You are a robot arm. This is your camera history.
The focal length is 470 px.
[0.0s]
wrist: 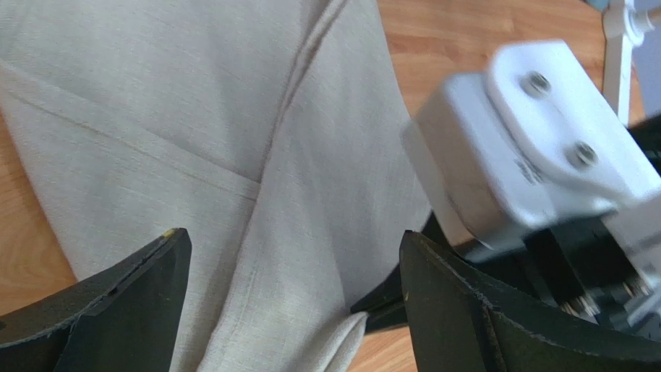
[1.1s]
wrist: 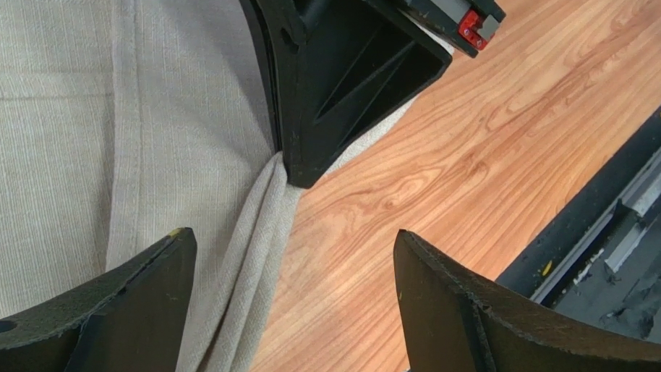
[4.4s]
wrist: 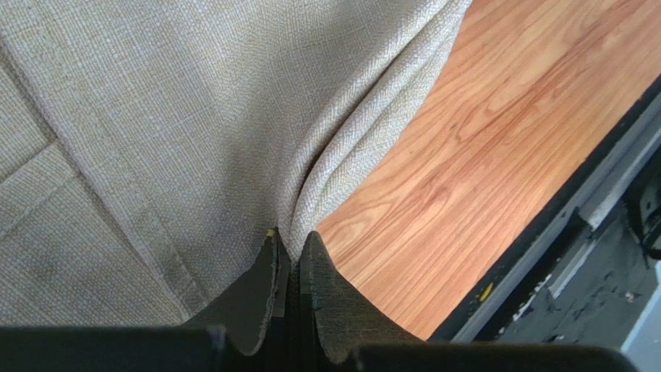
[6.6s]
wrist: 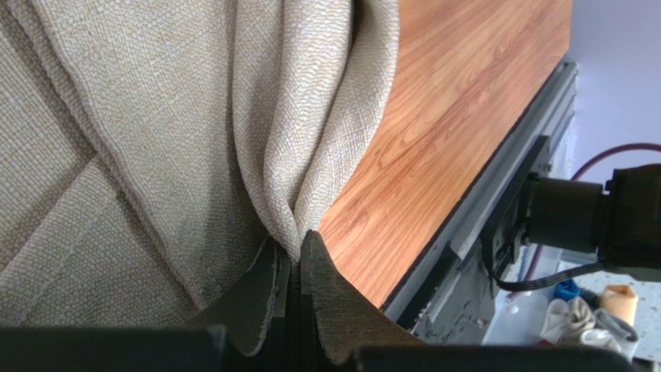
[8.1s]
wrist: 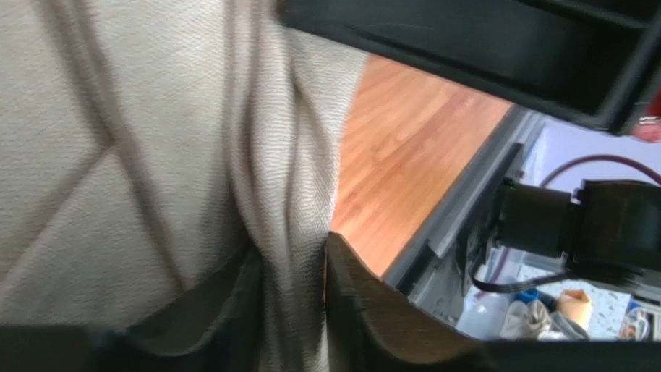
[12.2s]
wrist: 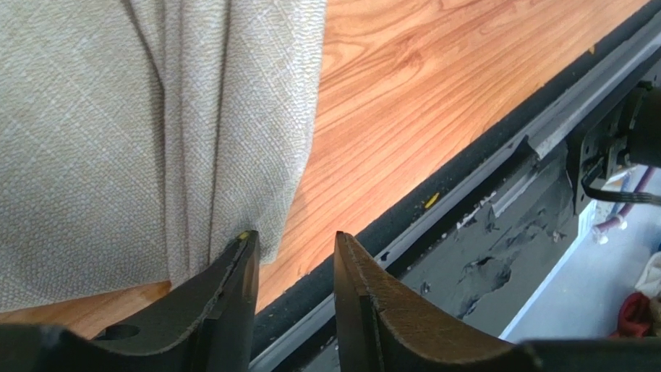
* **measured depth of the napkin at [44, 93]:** 10.1 cm
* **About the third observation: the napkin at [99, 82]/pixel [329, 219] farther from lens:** pixel [329, 219]
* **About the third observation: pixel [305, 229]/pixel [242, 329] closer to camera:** pixel [242, 329]
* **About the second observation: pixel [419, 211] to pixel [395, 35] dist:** 12.4 cm
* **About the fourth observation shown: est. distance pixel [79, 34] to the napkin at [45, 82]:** 1.2 cm
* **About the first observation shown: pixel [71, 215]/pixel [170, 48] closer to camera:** pixel [71, 215]
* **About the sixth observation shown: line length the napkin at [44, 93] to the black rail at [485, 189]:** 23.5 cm
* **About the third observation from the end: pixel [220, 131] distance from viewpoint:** 13.2 cm
